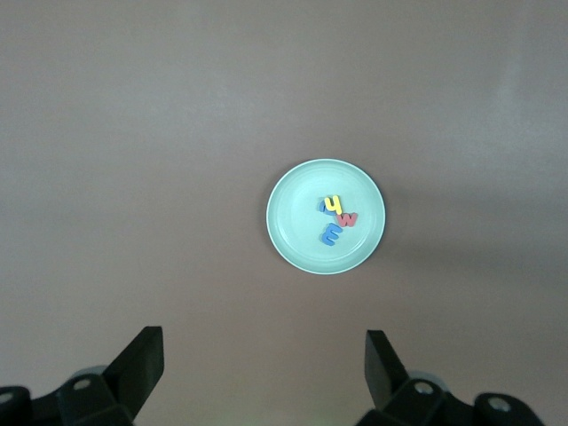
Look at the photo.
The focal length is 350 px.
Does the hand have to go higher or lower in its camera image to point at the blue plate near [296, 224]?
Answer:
Up.
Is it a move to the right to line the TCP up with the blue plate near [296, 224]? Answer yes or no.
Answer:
Yes.
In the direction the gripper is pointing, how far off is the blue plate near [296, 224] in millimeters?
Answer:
447 mm.
